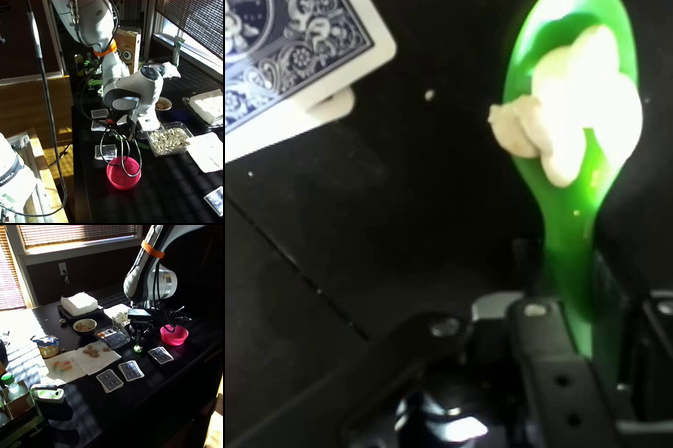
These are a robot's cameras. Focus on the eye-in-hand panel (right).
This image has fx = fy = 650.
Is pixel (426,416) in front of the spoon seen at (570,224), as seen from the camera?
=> Yes.
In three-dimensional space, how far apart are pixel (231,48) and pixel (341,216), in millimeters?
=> 49
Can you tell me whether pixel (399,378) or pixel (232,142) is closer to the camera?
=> pixel (399,378)
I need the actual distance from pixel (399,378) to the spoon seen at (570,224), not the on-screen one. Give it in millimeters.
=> 65
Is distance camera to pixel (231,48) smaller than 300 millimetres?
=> Yes.
